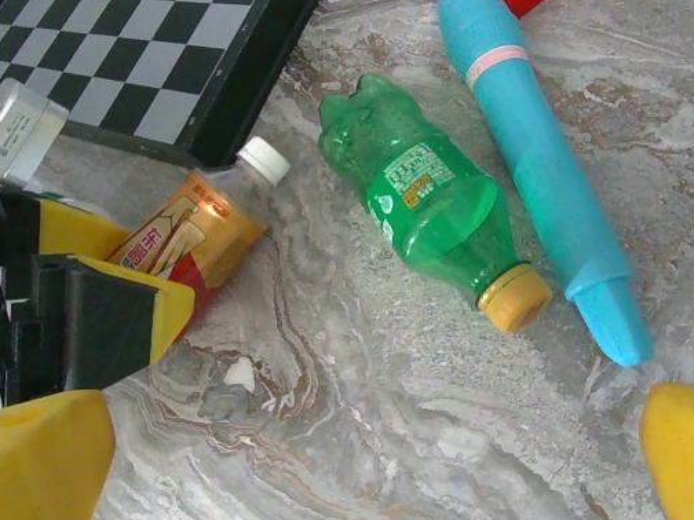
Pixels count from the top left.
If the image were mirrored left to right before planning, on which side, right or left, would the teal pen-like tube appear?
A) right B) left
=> B
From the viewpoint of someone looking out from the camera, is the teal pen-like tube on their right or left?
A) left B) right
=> B
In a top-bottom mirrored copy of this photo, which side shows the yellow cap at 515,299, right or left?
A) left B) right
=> B
